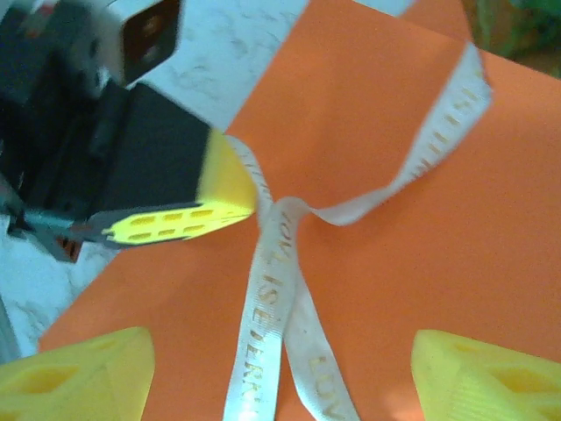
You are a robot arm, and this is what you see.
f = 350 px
What depth does the camera see the spot at pixel 209,282 at?
=> 20.6 cm
Need depth of the spot at pixel 123,102 from the camera.
=> 13.6 cm
Okay, the spot at pixel 367,44 versus the spot at pixel 114,223: which one's closer to the camera?
=> the spot at pixel 114,223
Distance between the spot at pixel 247,175 and the spot at pixel 114,223 please
=> 6.0 cm
What's the camera depth reading for the spot at pixel 332,177?
=> 19.9 cm
How far from the spot at pixel 499,376 is the spot at pixel 367,44?
=> 19.3 cm
